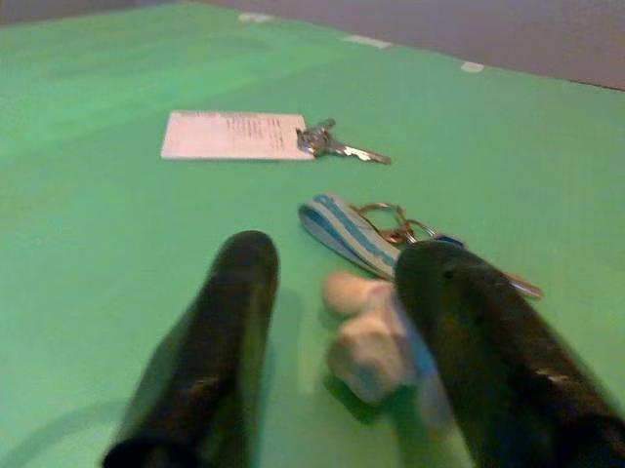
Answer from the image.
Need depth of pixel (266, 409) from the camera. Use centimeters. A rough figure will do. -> Approx. 10 centimeters.
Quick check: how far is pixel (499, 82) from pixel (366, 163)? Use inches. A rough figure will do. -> Approx. 8 inches.
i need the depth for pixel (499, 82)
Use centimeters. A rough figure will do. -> Approx. 34 centimeters.
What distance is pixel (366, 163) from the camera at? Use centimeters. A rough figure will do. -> Approx. 20 centimeters.
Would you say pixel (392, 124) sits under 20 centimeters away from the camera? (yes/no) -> No.
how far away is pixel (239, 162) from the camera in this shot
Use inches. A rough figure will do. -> Approx. 8 inches.
